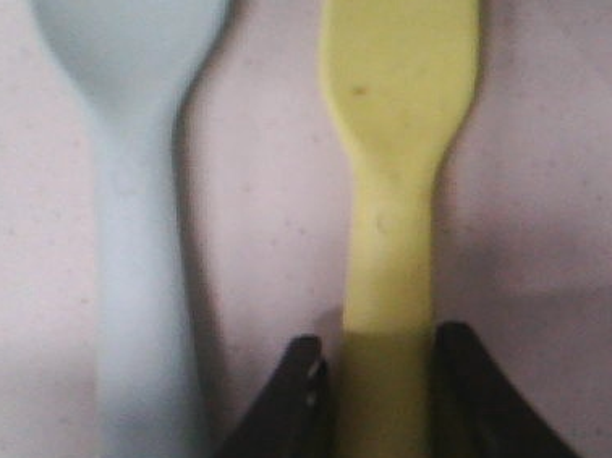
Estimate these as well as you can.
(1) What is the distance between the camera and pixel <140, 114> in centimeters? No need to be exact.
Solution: 13
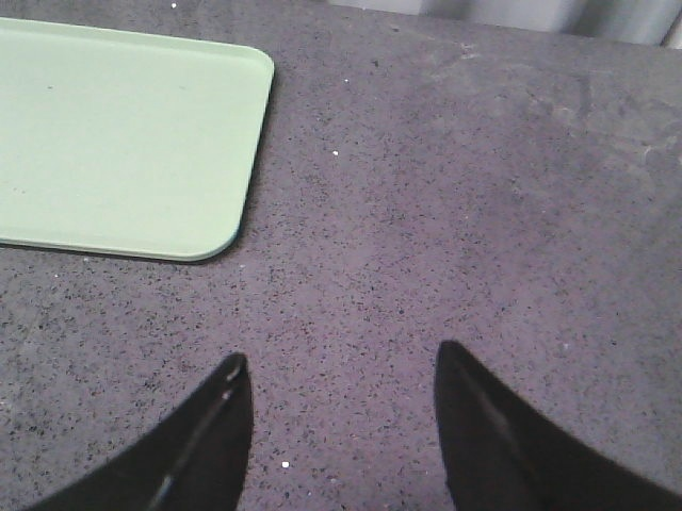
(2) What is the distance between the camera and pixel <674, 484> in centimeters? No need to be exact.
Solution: 31
